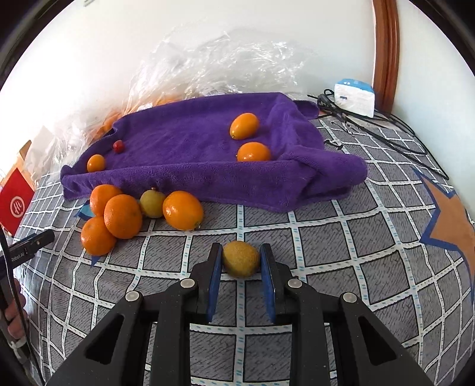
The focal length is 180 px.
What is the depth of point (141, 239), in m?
0.148
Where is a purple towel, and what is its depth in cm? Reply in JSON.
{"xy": [193, 166], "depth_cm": 14.7}
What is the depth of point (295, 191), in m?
0.138
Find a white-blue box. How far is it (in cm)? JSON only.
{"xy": [354, 96], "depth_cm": 26.9}
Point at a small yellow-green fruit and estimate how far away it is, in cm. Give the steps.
Position in the image: (241, 258)
Opposite edges: (240, 240), (242, 278)
Span in the image = sqrt((242 - 240)**2 + (278 - 240)**2) = 38 px
True span ~ 2.4 cm
Distance from the camera = focal length * true span / span in the image = 180 * 2.4 / 38 = 11.4 cm
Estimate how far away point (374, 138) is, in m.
0.227
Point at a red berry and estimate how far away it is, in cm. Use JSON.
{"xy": [118, 145], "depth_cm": 24.6}
